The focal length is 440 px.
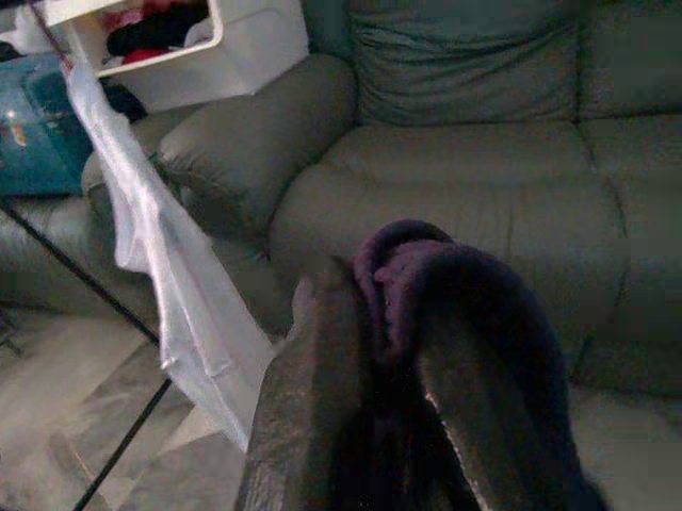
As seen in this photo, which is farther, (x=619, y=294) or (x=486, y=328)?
(x=619, y=294)

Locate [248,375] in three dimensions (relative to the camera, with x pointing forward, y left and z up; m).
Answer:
(0.509, 0.117, -0.144)

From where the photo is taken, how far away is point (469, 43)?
881mm

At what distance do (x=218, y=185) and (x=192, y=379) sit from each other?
0.331 meters

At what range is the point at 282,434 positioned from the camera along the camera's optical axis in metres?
0.054

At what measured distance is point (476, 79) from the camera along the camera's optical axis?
2.959 ft

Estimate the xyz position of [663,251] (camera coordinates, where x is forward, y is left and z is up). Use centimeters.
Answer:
(54.0, -39.8, 0.3)

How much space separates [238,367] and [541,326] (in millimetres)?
465

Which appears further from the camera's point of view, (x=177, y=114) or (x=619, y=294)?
(x=177, y=114)

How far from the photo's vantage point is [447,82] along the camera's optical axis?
2.990 feet

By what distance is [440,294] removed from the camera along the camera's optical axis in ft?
0.235

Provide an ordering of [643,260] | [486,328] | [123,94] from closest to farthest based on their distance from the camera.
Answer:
1. [486,328]
2. [643,260]
3. [123,94]

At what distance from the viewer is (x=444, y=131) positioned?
0.904m

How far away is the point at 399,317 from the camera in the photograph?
65mm

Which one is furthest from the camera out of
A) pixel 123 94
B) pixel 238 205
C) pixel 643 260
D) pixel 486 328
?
pixel 123 94

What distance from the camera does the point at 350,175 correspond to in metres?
0.785

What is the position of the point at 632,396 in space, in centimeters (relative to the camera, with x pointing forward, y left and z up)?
(82.7, -55.0, -27.6)

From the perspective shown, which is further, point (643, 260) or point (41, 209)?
point (41, 209)

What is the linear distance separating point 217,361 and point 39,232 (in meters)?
0.612

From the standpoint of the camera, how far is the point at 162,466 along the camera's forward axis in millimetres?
867

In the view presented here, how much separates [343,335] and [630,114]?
3.349 feet

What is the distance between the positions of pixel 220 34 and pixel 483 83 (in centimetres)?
53.3

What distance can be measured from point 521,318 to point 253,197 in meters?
0.656
